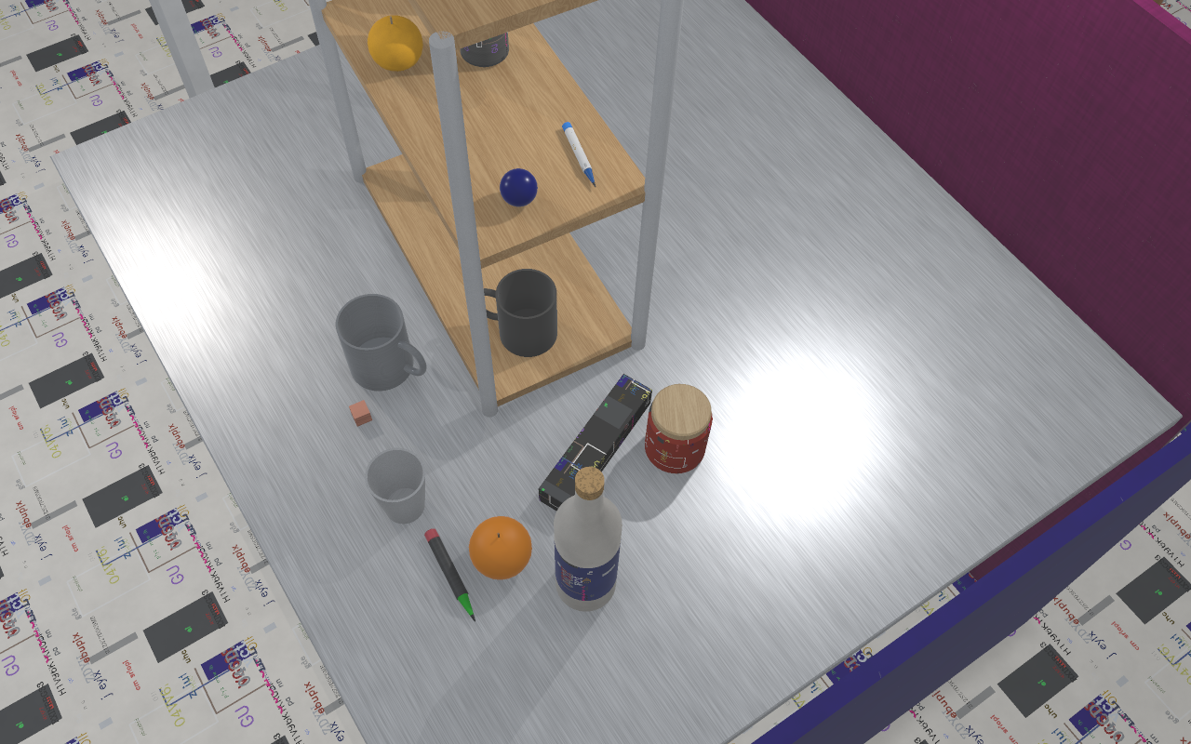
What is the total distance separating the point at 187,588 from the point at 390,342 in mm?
1027

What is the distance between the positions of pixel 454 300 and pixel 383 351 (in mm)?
174

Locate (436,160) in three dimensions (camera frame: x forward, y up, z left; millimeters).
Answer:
(1272, 248, 186)

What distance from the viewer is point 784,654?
4.331 ft

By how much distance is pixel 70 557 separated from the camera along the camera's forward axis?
7.141 feet

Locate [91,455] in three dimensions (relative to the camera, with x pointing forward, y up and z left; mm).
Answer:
(2293, -176, 1063)

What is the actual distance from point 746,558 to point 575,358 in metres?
0.361

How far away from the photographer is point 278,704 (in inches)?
80.22

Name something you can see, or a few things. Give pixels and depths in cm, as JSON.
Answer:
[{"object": "marker", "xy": [448, 570], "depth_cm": 134.9}, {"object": "cup", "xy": [397, 483], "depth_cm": 140.5}]

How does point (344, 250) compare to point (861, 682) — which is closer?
point (861, 682)

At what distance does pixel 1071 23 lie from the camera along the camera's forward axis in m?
1.349

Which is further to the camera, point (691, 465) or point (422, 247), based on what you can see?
point (422, 247)

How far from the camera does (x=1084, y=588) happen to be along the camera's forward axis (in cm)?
218.7

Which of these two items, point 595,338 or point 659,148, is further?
point 595,338

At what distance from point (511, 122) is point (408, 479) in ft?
1.541

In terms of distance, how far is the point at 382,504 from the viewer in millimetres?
1331

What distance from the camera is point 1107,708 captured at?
2066 mm

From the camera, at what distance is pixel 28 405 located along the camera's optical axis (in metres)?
2.350
